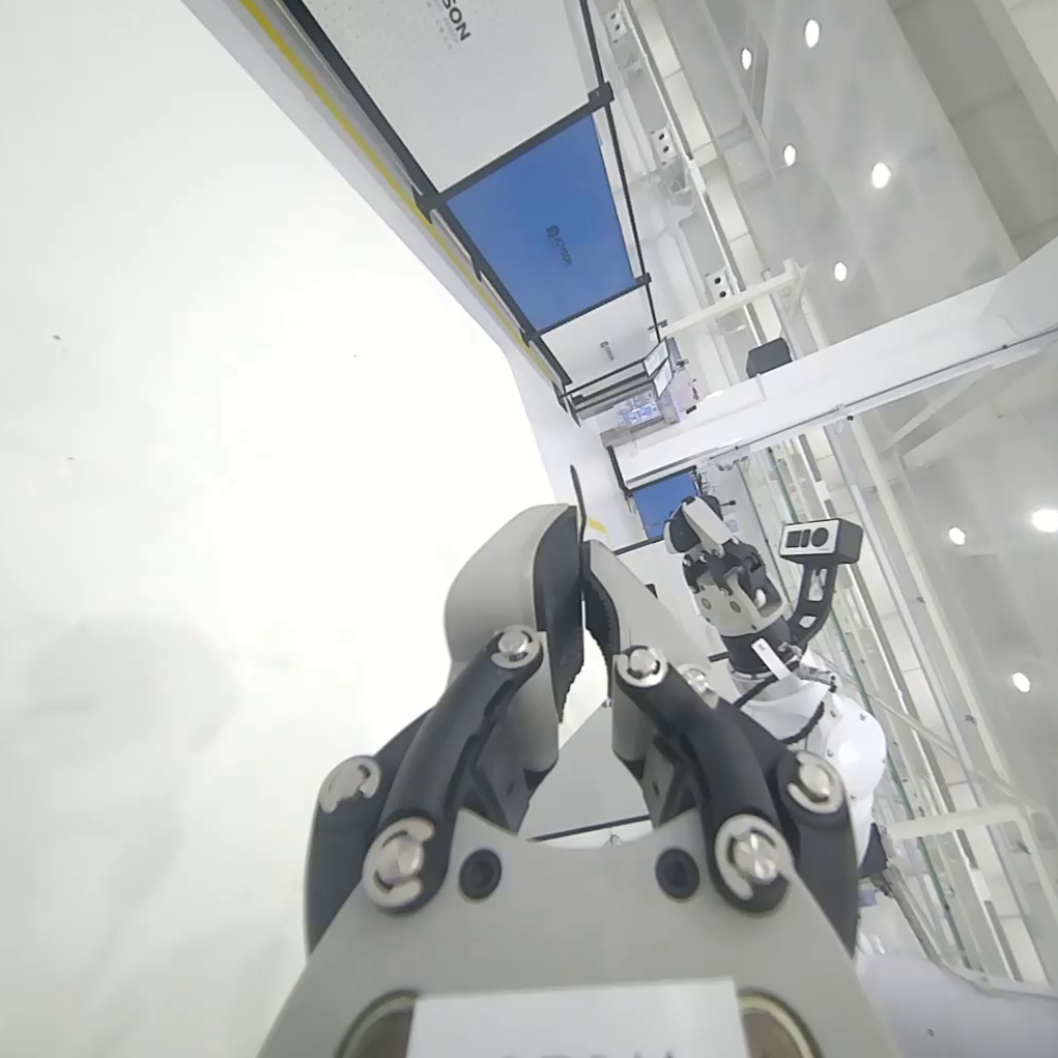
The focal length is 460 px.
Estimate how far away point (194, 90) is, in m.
0.278
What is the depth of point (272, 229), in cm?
30.8
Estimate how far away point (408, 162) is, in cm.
180.4
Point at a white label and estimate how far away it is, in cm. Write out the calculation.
Location: (657, 1018)
Edge pixels: (413, 1018), (739, 1018)
Apparent span = 739 − 413 = 326 px
Physical span ≈ 3.2 cm
Depth = focal length × physical span / apparent span = 460 × 3.2 / 326 = 4.5 cm
